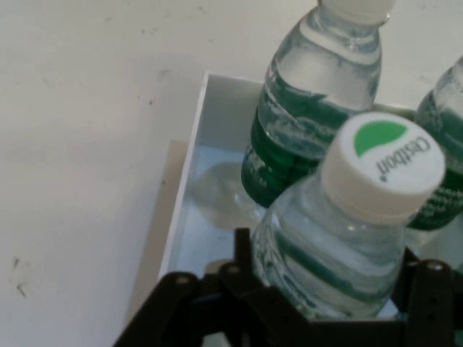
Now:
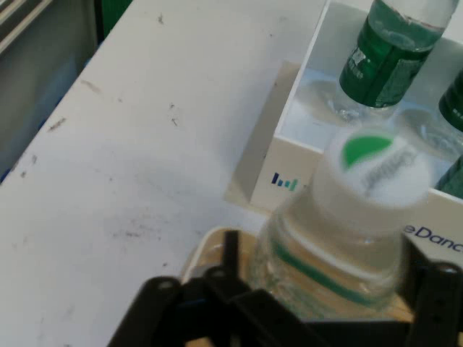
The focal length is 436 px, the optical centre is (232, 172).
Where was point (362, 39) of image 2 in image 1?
[255, 140]
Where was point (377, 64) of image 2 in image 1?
[281, 174]
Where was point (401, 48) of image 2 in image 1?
[307, 158]
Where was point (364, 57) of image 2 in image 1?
[263, 164]
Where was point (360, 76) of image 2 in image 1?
[264, 184]
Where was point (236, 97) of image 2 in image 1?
[111, 218]
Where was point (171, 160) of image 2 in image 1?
out of view
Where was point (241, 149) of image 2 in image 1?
[122, 309]
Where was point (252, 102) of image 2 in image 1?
[133, 221]
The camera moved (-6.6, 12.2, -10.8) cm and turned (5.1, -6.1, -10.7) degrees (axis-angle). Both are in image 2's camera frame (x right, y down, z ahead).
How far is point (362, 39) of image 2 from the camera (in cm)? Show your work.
In image 1: (255, 140)
Lens distortion: small
Without the rotation = (255, 140) rotated by (-5.1, 6.1, 10.7) degrees = (304, 188)
Disparity in y = 188 - 39 = 149 px
Pixels from centre = 188 - 172 = 16 px
Depth = (focal length * move down - pixels from centre * move ahead) / disparity = (436 * 12.2 - 16 * (-10.8)) / 149 = (5319.2 - (-172.8)) / 149 = 5492 / 149 = 36.9 cm
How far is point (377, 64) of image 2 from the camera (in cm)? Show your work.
In image 1: (281, 174)
Lens distortion: small
Without the rotation = (281, 174) rotated by (-5.1, 6.1, 10.7) degrees = (324, 227)
Disparity in y = 227 - 64 = 163 px
Pixels from centre = 227 - 172 = 55 px
Depth = (focal length * move down - pixels from centre * move ahead) / disparity = (436 * 12.2 - 55 * (-10.8)) / 163 = (5319.2 - (-594)) / 163 = 5913.2 / 163 = 36.3 cm
